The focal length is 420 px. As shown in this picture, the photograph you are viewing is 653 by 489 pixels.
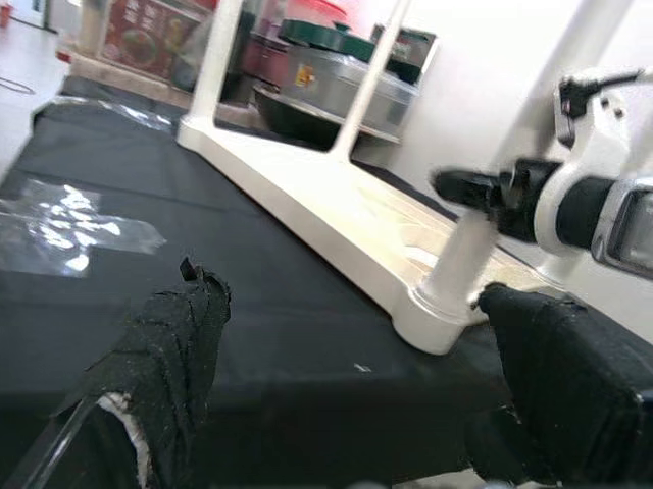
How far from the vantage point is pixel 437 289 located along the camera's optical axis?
1.131ft

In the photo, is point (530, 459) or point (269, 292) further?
point (269, 292)

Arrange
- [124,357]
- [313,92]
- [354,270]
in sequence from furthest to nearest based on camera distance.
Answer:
[313,92] > [354,270] > [124,357]

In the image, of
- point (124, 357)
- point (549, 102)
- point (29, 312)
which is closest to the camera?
point (124, 357)

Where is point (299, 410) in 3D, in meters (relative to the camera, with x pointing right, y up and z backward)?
(-0.019, -0.100, -0.254)

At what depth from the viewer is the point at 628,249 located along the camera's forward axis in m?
0.228

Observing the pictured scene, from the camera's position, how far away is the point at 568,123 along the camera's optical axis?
0.891 ft

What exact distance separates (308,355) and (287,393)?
43 millimetres

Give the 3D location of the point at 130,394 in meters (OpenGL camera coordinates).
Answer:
(-0.028, -0.021, -0.058)

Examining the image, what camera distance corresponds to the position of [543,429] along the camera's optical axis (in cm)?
7.8

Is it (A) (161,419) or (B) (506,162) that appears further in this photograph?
(B) (506,162)

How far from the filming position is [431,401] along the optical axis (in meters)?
0.310

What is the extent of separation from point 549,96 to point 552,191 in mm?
75

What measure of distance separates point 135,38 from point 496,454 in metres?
1.301

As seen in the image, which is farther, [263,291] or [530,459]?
[263,291]

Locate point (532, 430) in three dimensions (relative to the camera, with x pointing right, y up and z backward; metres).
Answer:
(0.040, -0.036, -0.081)

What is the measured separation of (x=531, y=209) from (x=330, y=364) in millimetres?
174

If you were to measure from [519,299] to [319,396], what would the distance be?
19.4cm

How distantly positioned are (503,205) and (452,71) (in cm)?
89.8

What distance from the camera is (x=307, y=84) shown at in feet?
3.568

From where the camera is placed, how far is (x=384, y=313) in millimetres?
396

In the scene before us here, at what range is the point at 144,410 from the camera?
0.062 metres

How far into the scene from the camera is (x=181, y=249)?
1.173ft
